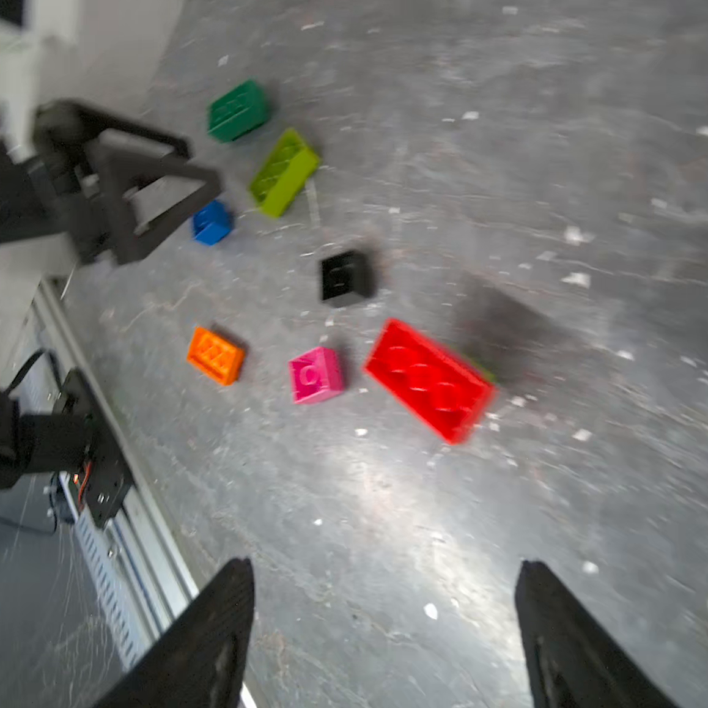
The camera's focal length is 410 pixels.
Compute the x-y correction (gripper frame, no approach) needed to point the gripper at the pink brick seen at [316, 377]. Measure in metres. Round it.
Left 0.06 metres; down 0.06 metres

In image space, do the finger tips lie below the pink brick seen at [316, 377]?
Yes

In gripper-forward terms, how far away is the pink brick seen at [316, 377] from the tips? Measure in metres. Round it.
0.19 metres

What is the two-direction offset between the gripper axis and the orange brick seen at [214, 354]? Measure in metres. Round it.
Left 0.17 metres; down 0.09 metres

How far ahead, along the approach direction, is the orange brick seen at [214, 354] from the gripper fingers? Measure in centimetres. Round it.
27 centimetres

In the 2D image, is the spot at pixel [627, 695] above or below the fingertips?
Below

